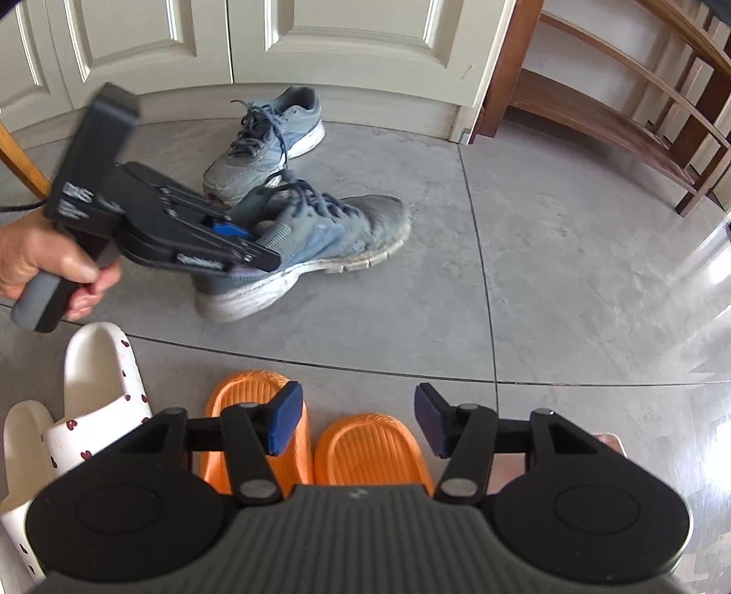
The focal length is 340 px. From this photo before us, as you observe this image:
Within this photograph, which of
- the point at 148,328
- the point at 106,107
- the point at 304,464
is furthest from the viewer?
the point at 148,328

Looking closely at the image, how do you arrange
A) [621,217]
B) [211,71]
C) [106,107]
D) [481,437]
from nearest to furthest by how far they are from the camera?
[481,437] → [106,107] → [211,71] → [621,217]

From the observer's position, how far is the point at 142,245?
0.14 meters

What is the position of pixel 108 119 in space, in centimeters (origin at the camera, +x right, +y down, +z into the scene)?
(-12.3, -9.2, 11.0)

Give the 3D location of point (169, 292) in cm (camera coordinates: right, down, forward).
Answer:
(-21.4, -1.9, 33.4)

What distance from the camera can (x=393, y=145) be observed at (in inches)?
20.03

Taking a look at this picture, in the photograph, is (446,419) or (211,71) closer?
(446,419)

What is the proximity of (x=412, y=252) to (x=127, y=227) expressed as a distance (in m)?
0.31

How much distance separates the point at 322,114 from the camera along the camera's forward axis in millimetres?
518

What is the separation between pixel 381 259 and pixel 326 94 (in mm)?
335

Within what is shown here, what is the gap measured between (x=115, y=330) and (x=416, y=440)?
1.032ft

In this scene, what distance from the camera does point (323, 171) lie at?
0.46 m

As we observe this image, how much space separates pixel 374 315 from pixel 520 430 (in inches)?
10.63

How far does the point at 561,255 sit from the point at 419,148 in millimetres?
282

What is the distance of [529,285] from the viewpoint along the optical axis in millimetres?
390

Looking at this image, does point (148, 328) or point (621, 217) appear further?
point (621, 217)

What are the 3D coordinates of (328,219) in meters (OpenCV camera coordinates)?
(-0.030, -0.077, 0.285)

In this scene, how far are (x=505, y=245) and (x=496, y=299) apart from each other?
9.4cm

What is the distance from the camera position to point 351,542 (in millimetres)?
44

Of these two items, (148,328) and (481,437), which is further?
(148,328)

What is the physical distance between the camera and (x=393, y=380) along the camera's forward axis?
314mm

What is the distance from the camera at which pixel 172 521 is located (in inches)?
1.78

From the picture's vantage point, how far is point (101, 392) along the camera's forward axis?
25.6 cm
